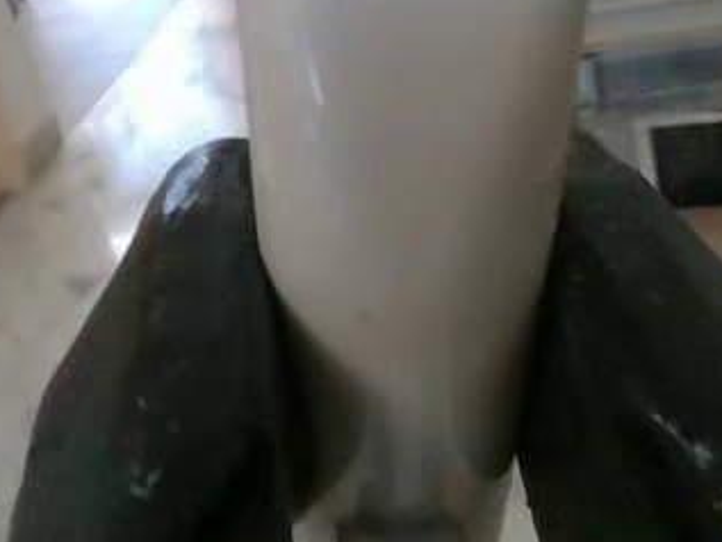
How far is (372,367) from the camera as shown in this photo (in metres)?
0.067

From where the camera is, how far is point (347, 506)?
76 millimetres

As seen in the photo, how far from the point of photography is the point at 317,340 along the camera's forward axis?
0.067 m

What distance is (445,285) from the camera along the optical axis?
2.47 inches

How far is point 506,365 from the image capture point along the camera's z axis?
70 mm

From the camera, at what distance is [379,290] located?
63 mm

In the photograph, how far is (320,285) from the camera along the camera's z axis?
64 mm

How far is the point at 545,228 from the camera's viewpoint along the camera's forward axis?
0.214ft

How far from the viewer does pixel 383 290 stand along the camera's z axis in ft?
0.206
